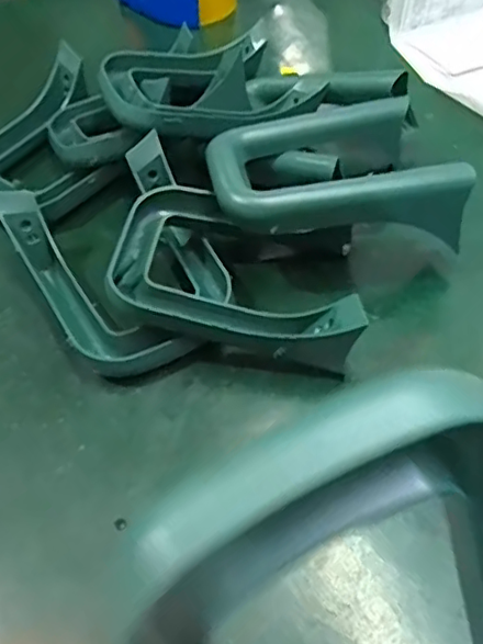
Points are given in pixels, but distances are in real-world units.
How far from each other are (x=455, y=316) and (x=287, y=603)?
20.9cm

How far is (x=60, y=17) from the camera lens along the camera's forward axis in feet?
2.324

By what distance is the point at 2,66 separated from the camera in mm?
635

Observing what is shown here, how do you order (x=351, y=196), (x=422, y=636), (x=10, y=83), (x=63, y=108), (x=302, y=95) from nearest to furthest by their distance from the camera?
(x=422, y=636), (x=351, y=196), (x=302, y=95), (x=63, y=108), (x=10, y=83)

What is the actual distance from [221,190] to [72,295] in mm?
127

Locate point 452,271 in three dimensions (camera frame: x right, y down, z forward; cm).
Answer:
(14.9, -3.6, 44.2)

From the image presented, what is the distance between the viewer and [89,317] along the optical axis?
0.422 m

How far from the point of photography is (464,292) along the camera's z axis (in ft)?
1.406

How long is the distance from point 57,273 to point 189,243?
0.098 meters

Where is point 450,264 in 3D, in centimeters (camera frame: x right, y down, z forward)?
(14.9, -4.1, 44.4)

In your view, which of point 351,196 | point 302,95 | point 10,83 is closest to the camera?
point 351,196

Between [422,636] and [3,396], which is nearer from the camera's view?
[422,636]

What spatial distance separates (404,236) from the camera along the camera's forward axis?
1.524ft

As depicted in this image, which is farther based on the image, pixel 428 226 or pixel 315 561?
pixel 428 226

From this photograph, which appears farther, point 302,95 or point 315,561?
point 302,95

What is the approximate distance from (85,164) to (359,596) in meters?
0.361

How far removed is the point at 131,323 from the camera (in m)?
0.401

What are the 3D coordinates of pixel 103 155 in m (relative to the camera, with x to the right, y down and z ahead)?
(-0.108, -0.131, 0.494)

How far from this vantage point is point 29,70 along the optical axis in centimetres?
61.5

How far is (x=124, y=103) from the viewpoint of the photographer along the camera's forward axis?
1.562 ft

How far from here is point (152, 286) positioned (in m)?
0.395

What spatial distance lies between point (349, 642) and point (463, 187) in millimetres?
265

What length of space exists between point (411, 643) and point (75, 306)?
0.940 feet
